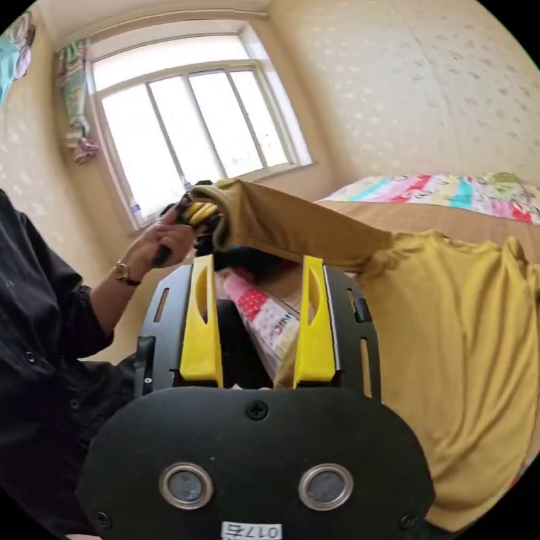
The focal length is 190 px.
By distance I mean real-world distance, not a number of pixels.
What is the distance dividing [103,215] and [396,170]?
2.847 meters

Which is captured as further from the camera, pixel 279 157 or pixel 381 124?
pixel 279 157

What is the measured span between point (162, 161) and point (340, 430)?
2.151 metres

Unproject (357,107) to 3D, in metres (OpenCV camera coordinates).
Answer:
(0.906, -1.603, 1.405)

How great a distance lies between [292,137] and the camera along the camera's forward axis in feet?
6.427

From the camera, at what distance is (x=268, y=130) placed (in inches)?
75.41

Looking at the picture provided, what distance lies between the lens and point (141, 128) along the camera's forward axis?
132.5cm

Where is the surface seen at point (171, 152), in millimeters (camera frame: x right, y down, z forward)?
(-968, -1171, 1538)

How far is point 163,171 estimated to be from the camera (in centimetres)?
156.9

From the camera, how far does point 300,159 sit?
2.055 m

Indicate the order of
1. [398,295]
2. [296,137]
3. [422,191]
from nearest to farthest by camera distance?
[398,295]
[422,191]
[296,137]

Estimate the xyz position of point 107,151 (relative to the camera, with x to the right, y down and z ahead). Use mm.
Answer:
(-1543, -1137, 1215)

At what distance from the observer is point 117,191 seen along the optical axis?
1.362 m

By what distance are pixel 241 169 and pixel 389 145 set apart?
1.548 metres

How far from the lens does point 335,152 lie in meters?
1.937

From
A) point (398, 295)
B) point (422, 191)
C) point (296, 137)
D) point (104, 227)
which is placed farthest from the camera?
point (296, 137)

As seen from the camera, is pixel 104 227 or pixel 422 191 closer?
pixel 422 191

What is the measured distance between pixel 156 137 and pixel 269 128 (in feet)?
4.179

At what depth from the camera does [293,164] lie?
2.043 metres

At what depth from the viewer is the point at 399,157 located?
139.5 centimetres

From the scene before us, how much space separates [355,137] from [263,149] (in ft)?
3.402

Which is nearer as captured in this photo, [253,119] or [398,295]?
[398,295]

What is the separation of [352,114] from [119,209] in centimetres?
250.7
